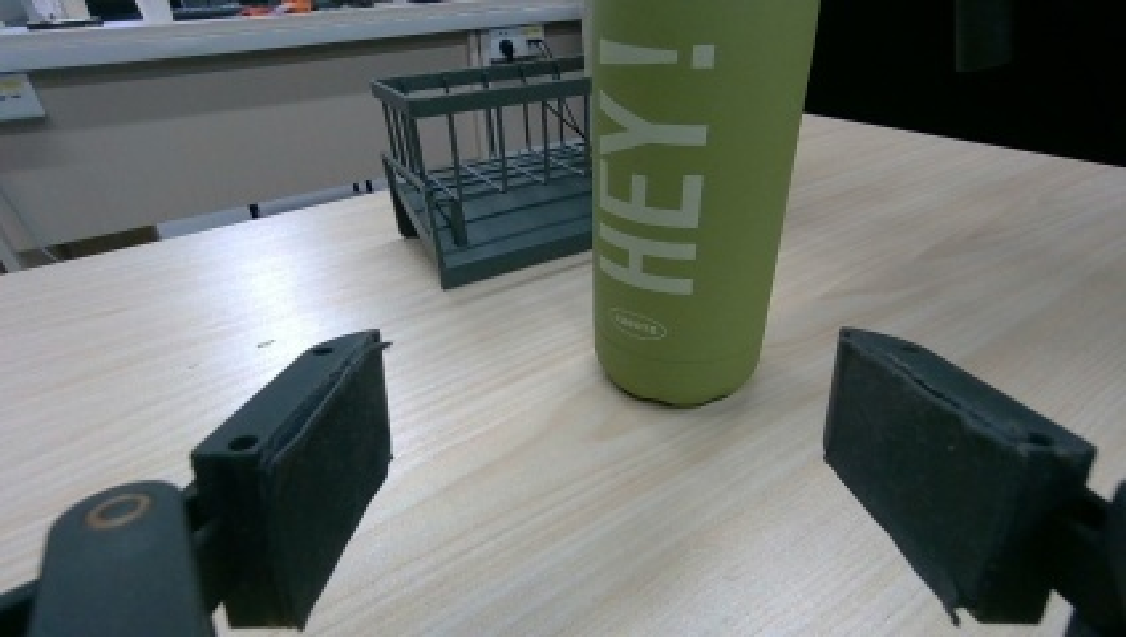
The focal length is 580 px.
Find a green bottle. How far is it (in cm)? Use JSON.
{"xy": [697, 65], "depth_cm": 16.2}
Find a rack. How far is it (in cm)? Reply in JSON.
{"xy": [489, 200], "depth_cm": 37.8}
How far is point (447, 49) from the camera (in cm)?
155.6
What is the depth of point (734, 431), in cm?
22.0
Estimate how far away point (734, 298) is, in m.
0.205
